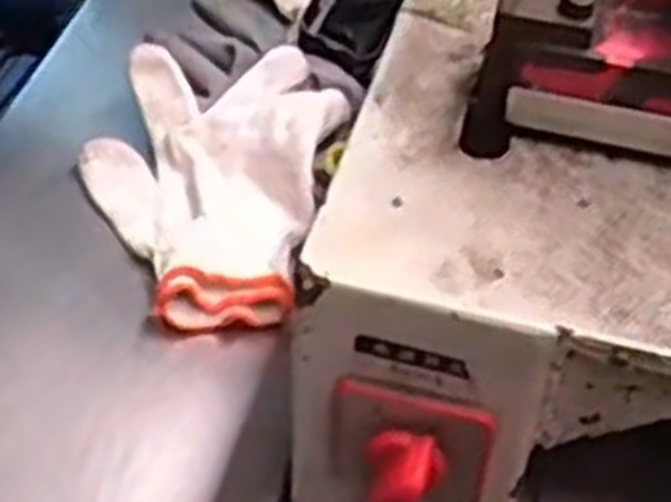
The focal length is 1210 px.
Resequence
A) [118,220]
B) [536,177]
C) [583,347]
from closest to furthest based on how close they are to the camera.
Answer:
[583,347], [536,177], [118,220]

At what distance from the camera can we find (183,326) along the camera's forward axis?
0.60m

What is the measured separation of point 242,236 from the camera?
629mm

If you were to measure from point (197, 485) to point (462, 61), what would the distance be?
0.22m

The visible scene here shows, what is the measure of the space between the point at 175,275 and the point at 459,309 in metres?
0.22

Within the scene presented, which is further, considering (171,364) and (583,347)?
(171,364)

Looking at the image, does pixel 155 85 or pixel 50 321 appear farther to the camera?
pixel 155 85

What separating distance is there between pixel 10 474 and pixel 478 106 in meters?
0.27

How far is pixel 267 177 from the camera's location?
0.66m

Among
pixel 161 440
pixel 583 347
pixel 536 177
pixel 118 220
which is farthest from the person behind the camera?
pixel 118 220

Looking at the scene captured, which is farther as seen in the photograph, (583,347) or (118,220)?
(118,220)

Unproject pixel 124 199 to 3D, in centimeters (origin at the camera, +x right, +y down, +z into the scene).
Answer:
(-11.4, -2.8, 65.1)

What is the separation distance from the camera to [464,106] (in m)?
0.49

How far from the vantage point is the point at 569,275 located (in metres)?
0.43

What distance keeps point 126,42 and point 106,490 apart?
31.8 cm

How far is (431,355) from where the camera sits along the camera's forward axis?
43.7 centimetres

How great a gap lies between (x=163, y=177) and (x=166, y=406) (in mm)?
146

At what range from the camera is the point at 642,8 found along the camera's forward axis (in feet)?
1.50

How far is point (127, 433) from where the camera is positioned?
0.56 metres

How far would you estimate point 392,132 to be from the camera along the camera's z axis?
47.9 centimetres

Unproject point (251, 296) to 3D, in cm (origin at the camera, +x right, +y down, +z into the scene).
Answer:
(-4.1, 2.2, 59.1)

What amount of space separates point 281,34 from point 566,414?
0.39m

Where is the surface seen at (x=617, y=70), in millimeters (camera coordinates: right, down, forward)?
(104, -66, 442)
